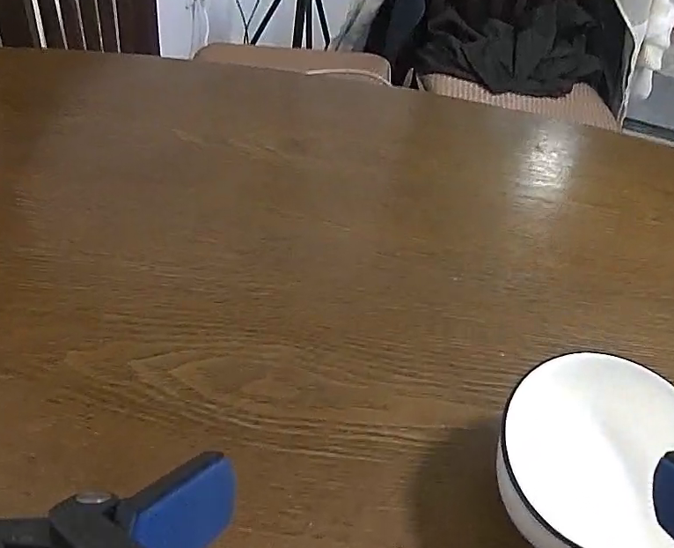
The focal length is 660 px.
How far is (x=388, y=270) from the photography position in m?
0.44

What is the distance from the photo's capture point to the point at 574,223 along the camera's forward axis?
0.50 meters

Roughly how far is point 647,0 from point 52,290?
121.0 cm

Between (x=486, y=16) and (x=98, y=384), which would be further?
(x=486, y=16)

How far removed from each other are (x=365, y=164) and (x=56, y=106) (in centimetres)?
29.0

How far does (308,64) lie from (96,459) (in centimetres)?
99.0

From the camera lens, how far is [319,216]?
473 millimetres

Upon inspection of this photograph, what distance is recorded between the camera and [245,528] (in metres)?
0.31

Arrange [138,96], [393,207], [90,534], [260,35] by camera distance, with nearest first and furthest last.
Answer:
1. [90,534]
2. [393,207]
3. [138,96]
4. [260,35]

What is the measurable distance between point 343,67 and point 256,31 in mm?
621

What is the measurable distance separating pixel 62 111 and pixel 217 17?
3.681 ft

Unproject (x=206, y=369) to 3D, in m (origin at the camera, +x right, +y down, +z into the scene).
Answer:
(-0.076, 0.054, 0.373)

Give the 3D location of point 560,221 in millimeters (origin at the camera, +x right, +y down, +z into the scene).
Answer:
(175, -42, 497)

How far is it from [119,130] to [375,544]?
390 mm

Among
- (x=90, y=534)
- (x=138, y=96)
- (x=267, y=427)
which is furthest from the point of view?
(x=138, y=96)

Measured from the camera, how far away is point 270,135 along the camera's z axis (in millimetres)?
538

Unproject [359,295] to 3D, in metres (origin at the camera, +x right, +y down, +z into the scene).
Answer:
(0.014, 0.014, 0.422)

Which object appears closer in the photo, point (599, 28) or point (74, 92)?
point (74, 92)

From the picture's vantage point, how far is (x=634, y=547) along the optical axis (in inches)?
9.96

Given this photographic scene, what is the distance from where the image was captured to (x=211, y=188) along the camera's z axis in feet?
1.59

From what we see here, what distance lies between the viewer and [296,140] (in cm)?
53.7

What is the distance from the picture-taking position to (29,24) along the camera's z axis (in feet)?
2.35

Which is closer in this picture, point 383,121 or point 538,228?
point 538,228
